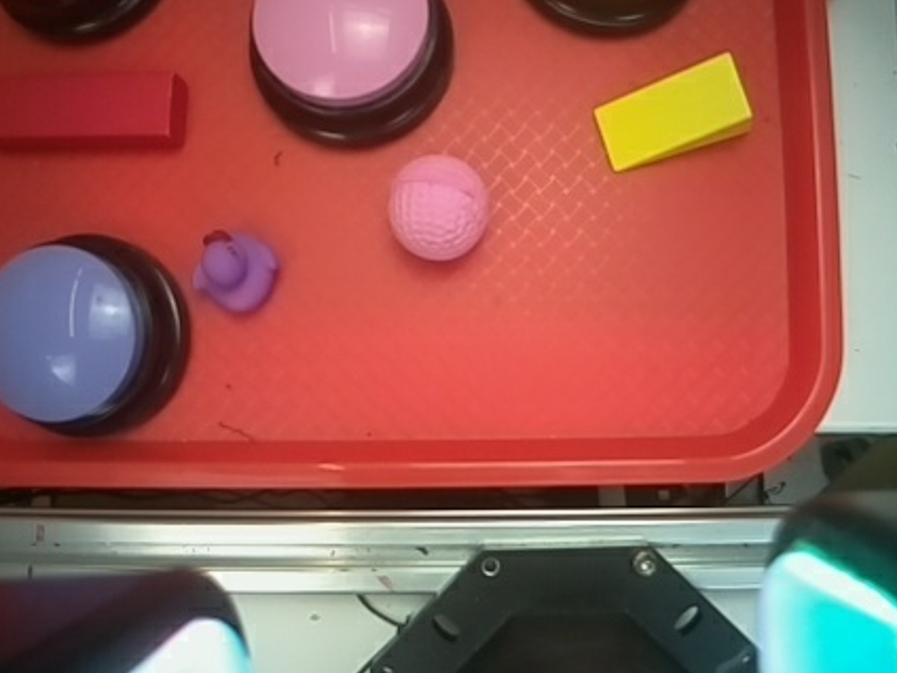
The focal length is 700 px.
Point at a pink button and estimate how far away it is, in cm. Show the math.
Pixel: (339, 9)
Opposite edges: (252, 20), (428, 20)
Size in the image = 428 - 252 = 176 px
Actual size ≈ 6.9 cm
Depth = focal length * actual size / size in the image = 700 * 6.9 / 176 = 27.4 cm
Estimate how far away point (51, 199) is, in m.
0.292
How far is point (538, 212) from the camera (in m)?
0.295
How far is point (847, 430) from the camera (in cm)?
30.1
